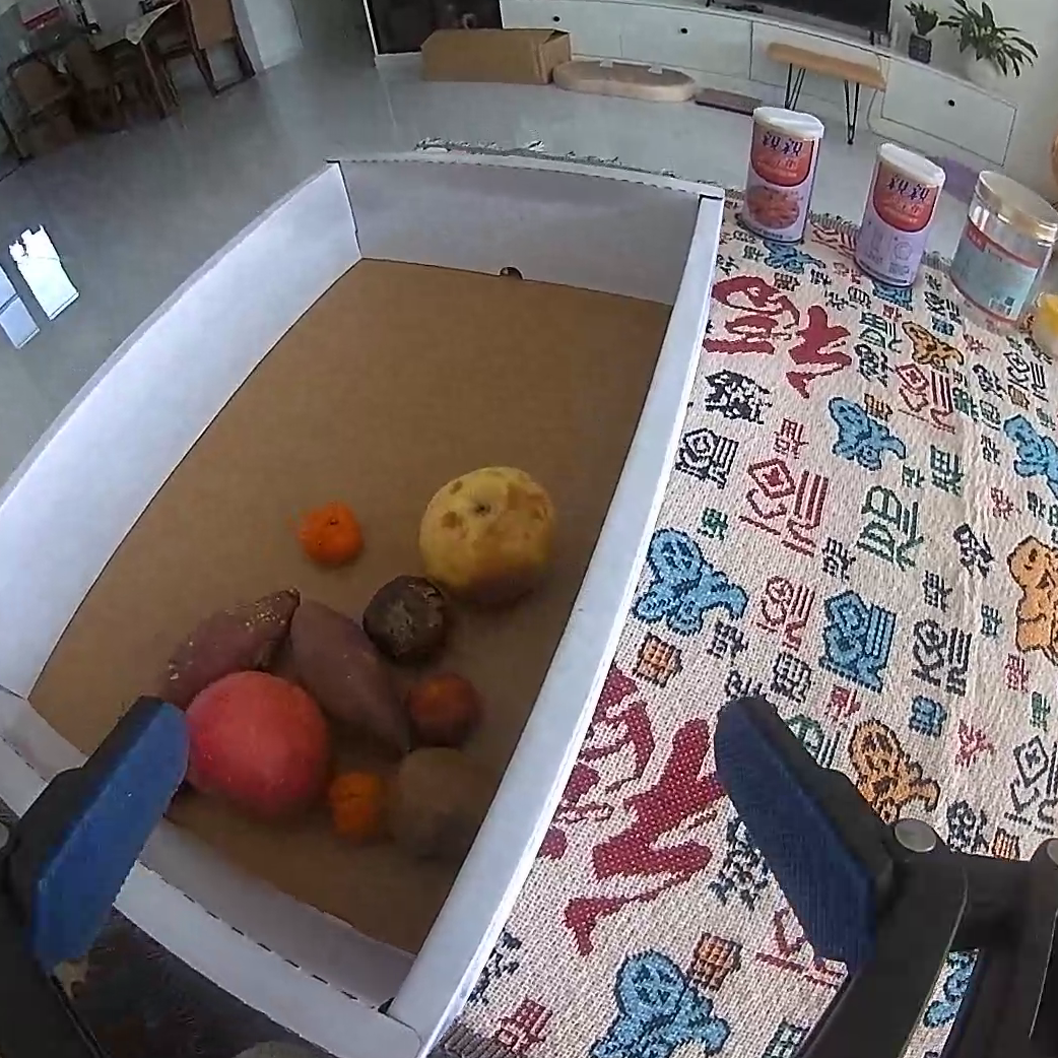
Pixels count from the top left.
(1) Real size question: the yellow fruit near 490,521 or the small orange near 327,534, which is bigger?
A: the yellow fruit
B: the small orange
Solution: A
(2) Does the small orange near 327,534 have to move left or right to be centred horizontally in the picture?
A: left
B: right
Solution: B
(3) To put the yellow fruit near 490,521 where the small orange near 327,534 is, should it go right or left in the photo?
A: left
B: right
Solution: A
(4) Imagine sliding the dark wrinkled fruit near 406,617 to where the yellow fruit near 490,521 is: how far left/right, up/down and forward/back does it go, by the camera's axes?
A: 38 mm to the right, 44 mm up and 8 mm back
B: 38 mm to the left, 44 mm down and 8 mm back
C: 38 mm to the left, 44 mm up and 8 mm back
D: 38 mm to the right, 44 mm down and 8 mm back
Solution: A
